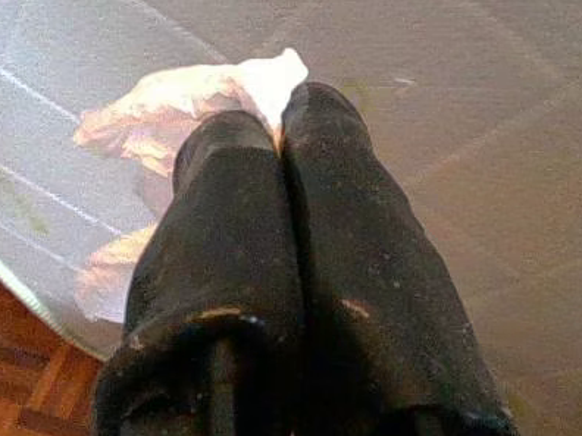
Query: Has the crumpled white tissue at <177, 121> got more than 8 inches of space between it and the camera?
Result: No
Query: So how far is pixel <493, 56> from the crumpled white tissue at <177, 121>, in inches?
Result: About 7.0 inches
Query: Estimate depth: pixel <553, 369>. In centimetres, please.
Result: About 42.6 centimetres
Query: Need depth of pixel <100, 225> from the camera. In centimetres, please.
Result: About 45.2 centimetres
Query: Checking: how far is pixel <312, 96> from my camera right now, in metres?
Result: About 0.092 metres
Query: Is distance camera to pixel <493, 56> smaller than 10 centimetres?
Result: No
